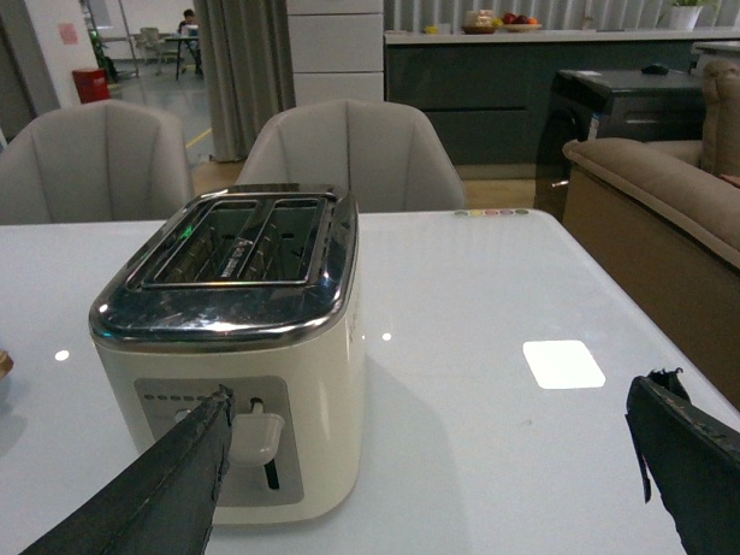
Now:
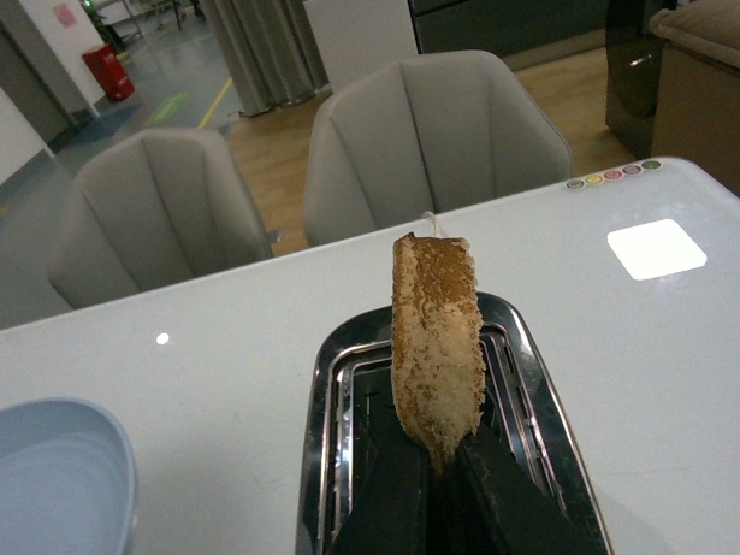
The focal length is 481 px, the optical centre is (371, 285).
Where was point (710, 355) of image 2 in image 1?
[520, 322]
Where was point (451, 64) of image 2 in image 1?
[386, 110]
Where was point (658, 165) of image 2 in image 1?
[527, 213]
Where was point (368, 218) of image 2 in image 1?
hidden
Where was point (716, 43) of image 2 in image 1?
[606, 170]
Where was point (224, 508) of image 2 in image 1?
[74, 368]
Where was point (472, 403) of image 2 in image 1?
on the gripper
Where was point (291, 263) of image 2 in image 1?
hidden
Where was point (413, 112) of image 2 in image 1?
[348, 140]
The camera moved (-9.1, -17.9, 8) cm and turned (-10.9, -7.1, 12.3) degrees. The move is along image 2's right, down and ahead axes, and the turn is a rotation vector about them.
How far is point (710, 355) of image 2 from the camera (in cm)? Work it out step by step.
In image 1: (520, 322)
Lens distortion: small
Without the rotation = (520, 322) rotated by (10.9, 7.1, -12.3) degrees = (585, 189)
Disparity in y = 189 - 355 = -166 px
Pixels from centre = 189 - 285 = -96 px
Depth = (focal length × move down - pixels from centre × move ahead) / disparity = (481 × (-17.9) - (-96) × 8) / (-166) = (-8609.9 - (-768)) / (-166) = -7841.9 / (-166) = 47.2 cm
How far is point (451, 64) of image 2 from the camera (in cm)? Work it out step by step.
In image 1: (386, 110)
Lens distortion: small
Without the rotation = (386, 110) rotated by (10.9, 7.1, -12.3) degrees = (398, -10)
Disparity in y = -10 - 64 = -74 px
Pixels from centre = -10 - 285 = -295 px
Depth = (focal length × move down - pixels from centre × move ahead) / disparity = (481 × (-17.9) - (-295) × 8) / (-74) = (-8609.9 - (-2360)) / (-74) = -6249.9 / (-74) = 84.5 cm
